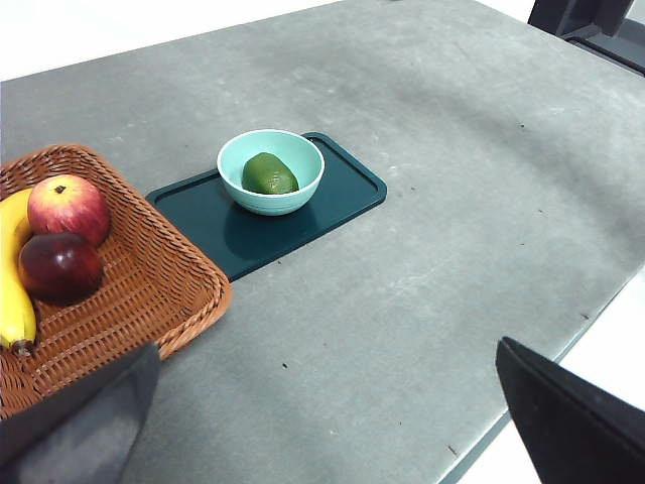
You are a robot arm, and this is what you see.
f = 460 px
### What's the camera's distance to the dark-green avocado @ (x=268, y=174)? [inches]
20.8 in.

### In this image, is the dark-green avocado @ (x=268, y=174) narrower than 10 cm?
yes

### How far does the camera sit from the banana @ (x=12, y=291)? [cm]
Maybe 39.2 cm.

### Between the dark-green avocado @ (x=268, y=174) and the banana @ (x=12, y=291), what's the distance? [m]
0.271 m or so.

